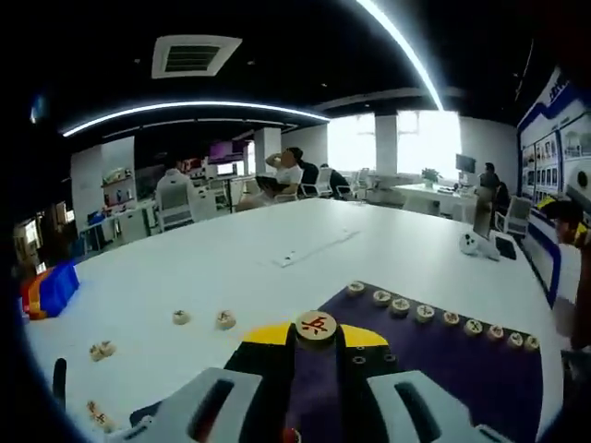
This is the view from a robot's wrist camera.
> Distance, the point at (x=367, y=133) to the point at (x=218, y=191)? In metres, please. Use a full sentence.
The point at (x=367, y=133) and the point at (x=218, y=191) are 4.06 meters apart.
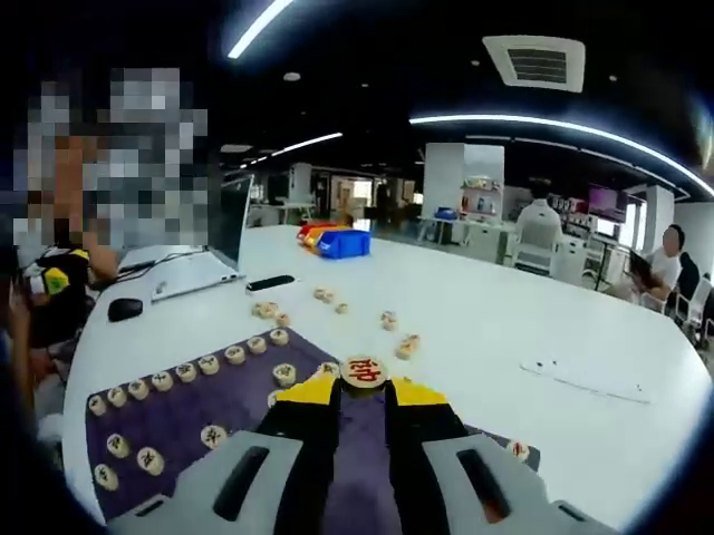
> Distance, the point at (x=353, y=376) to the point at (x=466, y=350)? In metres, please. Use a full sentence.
The point at (x=353, y=376) and the point at (x=466, y=350) are 0.27 meters apart.
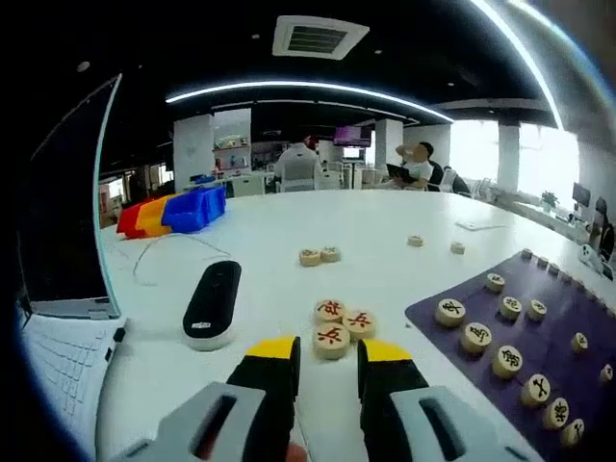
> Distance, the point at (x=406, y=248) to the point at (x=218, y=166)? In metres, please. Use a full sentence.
The point at (x=406, y=248) and the point at (x=218, y=166) are 3.71 meters apart.
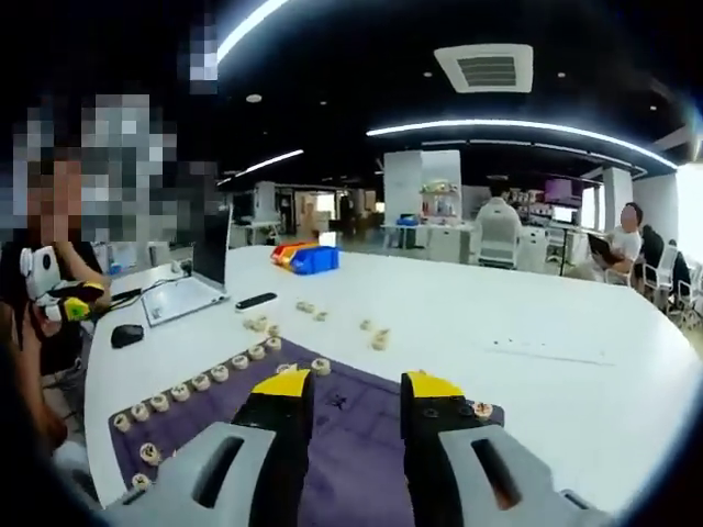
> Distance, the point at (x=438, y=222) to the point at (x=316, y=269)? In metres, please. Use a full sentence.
The point at (x=438, y=222) and the point at (x=316, y=269) are 3.10 meters apart.
